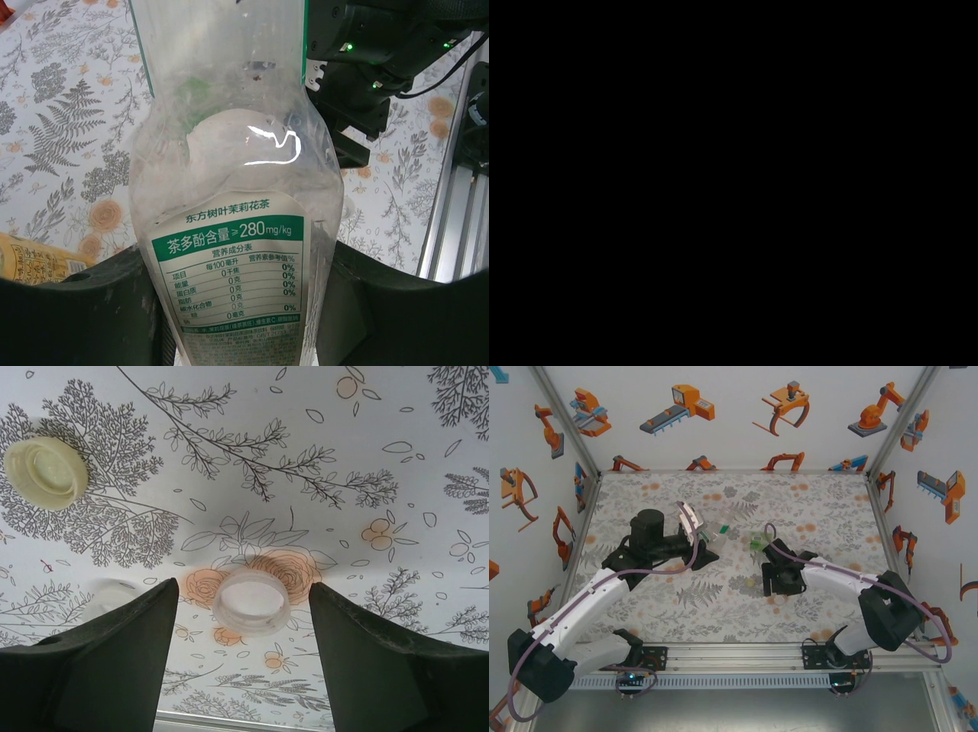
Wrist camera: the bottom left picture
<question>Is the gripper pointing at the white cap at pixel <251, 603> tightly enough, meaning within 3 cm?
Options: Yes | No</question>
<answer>Yes</answer>
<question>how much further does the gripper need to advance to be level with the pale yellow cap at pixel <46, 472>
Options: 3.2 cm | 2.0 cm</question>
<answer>3.2 cm</answer>
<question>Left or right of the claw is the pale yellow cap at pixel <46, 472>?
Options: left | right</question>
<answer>left</answer>
